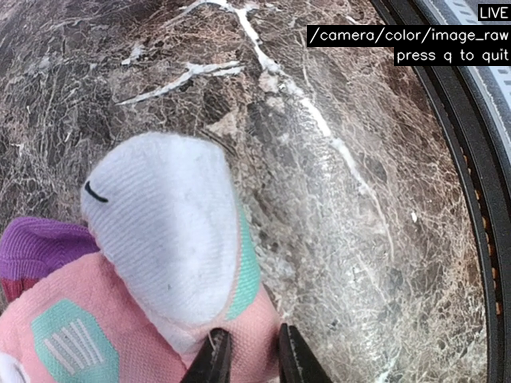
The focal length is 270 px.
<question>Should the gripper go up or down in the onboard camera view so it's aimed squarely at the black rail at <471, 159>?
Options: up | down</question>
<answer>up</answer>
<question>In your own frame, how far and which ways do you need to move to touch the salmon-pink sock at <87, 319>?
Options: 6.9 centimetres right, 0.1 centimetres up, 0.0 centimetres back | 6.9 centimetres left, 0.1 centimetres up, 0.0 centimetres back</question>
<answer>6.9 centimetres left, 0.1 centimetres up, 0.0 centimetres back</answer>
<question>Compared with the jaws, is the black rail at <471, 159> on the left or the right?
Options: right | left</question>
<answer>right</answer>
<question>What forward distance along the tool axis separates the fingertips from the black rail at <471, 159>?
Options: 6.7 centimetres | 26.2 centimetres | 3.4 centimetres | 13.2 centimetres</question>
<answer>6.7 centimetres</answer>
